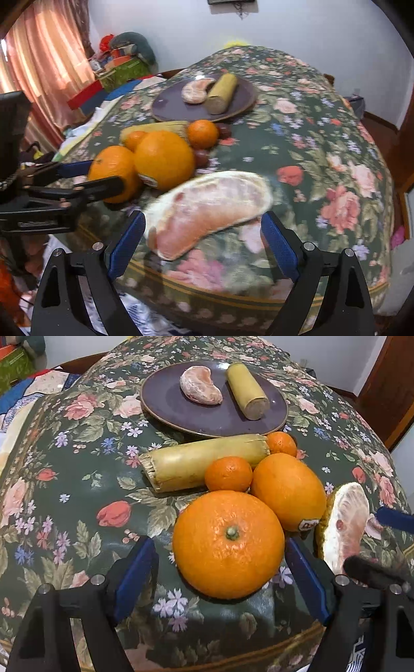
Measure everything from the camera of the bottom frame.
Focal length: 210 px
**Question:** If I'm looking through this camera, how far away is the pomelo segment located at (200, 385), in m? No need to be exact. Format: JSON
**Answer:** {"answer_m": 0.22}

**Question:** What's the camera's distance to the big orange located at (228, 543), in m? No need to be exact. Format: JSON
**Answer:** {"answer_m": 0.10}

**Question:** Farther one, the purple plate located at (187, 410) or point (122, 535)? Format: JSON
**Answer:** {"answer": "purple plate located at (187, 410)"}

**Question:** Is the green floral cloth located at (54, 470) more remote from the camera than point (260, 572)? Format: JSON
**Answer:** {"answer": true}

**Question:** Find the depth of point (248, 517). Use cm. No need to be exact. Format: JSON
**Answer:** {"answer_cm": 11}

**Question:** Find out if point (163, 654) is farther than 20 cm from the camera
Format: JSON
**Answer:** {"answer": false}

